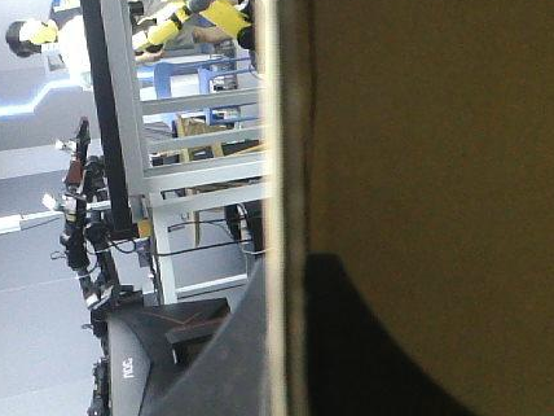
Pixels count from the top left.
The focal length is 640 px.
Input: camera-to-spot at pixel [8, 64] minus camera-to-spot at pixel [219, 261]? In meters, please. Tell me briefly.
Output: by 2.3 m
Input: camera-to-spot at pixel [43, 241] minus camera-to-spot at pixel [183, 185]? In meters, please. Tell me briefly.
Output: by 2.7 m
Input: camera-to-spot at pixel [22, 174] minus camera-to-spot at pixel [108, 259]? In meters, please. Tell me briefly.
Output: by 3.5 m
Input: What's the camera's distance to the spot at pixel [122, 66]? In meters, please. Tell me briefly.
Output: About 1.6 m.
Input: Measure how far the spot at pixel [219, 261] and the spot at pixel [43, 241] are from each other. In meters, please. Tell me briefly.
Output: Approximately 2.3 m.
